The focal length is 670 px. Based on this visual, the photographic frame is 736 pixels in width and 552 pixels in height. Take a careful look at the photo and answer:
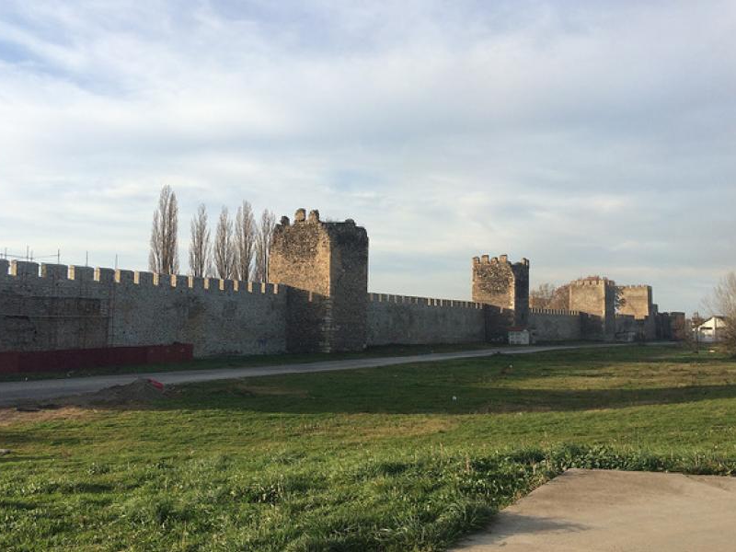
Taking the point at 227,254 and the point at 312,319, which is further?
the point at 227,254

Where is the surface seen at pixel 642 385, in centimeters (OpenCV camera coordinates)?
(778, 309, 1902)

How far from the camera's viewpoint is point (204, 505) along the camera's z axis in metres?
4.81

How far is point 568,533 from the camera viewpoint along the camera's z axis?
3684 millimetres

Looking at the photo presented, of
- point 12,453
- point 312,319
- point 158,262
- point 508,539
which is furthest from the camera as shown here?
point 158,262

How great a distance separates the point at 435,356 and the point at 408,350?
120 inches

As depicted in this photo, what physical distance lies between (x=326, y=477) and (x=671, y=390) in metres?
14.4

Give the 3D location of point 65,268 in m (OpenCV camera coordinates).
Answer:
(-9.56, -0.25, 21.02)

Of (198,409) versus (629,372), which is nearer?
(198,409)

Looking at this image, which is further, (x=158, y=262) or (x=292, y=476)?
(x=158, y=262)

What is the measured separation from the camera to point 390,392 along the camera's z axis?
16.3 metres

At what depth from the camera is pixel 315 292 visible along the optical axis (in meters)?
30.4

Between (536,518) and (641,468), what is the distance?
1.91 metres

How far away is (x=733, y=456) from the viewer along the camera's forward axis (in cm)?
606

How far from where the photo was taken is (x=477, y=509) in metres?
4.13

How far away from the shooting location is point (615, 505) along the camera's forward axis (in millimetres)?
4248

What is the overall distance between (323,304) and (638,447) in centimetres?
2346

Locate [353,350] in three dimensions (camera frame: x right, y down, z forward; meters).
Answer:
(-0.67, 3.46, 31.21)

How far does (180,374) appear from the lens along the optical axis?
19970 millimetres

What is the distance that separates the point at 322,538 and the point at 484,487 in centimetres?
151

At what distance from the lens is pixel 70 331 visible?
20944 mm

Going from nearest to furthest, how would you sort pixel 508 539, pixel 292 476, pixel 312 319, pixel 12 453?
1. pixel 508 539
2. pixel 292 476
3. pixel 12 453
4. pixel 312 319

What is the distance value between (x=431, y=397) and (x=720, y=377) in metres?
11.3
